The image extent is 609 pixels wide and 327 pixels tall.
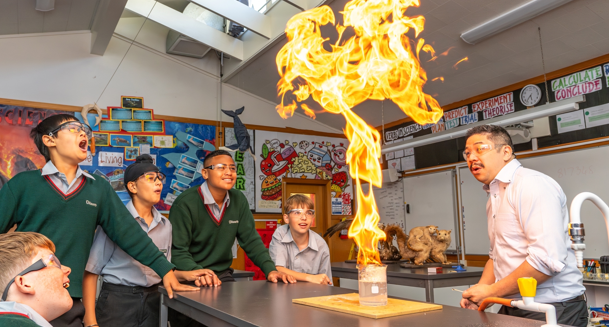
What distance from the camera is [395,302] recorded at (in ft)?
6.57

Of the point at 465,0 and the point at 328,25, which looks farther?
the point at 328,25

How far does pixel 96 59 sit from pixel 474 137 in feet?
21.0

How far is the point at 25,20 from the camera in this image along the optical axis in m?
6.01

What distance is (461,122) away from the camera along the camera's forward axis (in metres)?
7.17

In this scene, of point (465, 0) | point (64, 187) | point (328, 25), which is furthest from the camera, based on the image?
point (328, 25)

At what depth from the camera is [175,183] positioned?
23.5ft

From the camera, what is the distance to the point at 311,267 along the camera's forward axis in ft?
11.5

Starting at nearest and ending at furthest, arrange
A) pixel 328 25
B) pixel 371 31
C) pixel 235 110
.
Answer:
pixel 371 31 → pixel 328 25 → pixel 235 110

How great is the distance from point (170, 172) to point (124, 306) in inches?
192

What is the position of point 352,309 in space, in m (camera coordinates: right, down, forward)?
(0.19, 0.58, 1.76)

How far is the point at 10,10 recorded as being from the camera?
557 cm

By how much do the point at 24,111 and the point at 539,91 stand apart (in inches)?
285

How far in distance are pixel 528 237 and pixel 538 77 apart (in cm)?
482

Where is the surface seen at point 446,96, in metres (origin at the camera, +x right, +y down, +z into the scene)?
(2.26, -1.07, 7.20)

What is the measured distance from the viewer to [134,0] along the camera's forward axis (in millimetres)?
6463

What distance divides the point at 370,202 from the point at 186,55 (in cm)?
636

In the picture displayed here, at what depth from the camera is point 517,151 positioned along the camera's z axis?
643cm

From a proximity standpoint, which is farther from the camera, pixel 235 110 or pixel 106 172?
pixel 235 110

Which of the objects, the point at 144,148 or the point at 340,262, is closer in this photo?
the point at 340,262

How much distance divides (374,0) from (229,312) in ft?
9.32

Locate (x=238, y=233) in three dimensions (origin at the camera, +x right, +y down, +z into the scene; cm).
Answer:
(-49, 52, 325)

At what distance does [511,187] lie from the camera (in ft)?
7.28
